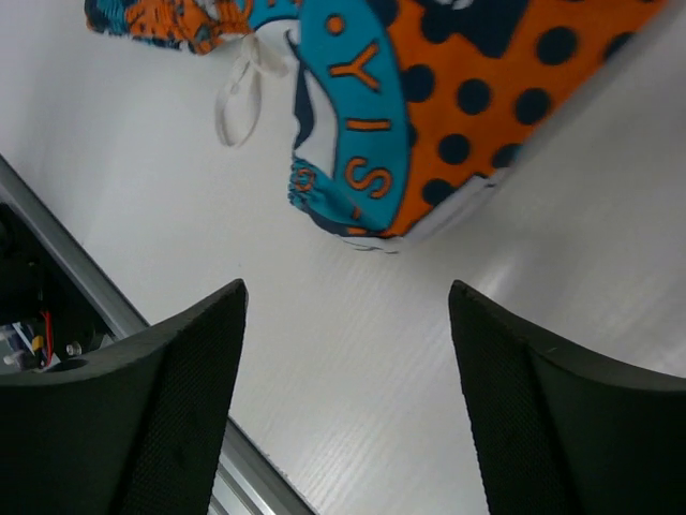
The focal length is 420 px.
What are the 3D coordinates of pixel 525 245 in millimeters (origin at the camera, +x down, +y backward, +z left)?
(-5, -199, -85)

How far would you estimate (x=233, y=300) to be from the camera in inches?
5.12

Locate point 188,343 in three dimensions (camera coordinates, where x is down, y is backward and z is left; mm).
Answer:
(21, -97, 37)

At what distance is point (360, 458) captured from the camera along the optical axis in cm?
25.4

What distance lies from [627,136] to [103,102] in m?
0.37

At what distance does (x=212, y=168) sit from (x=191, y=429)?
223 millimetres

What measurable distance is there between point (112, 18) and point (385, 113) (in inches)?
9.24

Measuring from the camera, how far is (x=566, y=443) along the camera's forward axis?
73 millimetres

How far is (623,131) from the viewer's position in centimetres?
17.8

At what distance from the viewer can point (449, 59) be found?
0.449 ft

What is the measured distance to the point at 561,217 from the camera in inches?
7.53

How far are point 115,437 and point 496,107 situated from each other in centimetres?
14.0

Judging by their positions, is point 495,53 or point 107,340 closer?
point 495,53

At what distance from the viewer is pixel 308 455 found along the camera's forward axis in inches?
10.79

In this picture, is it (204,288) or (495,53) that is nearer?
(495,53)

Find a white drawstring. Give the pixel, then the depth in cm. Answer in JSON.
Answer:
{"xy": [241, 92], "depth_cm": 27.1}

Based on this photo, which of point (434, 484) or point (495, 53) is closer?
point (495, 53)

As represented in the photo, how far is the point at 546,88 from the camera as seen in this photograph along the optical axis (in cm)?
13.7
